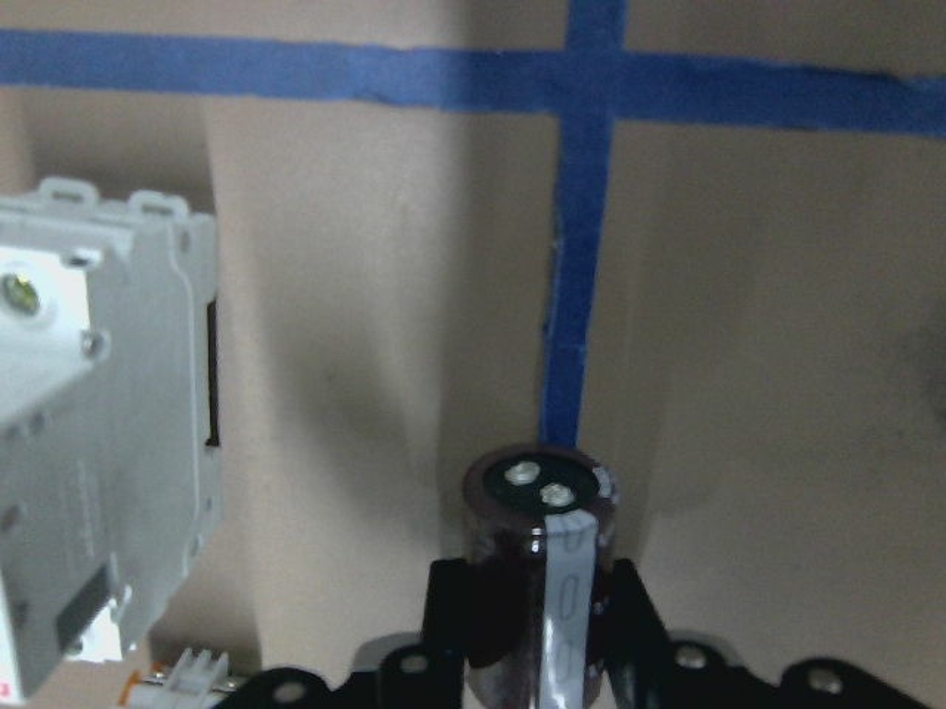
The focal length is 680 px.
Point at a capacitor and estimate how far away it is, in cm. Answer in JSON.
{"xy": [540, 501], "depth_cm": 13.4}
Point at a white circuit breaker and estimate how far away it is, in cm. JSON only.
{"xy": [110, 466], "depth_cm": 11.1}
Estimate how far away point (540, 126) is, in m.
0.125
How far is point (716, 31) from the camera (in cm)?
11.6
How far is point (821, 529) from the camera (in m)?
0.151
